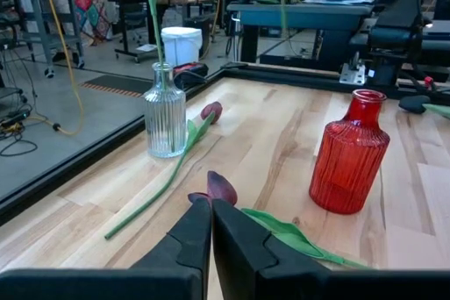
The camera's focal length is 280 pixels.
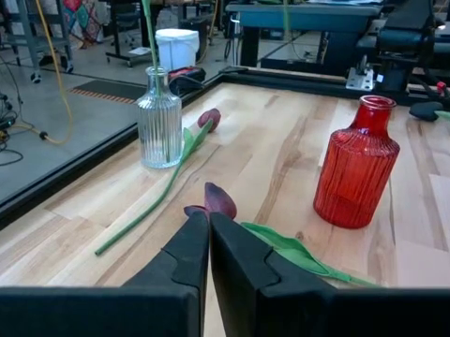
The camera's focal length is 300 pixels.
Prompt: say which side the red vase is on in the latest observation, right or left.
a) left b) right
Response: b

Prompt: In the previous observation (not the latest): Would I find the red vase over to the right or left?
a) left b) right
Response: b

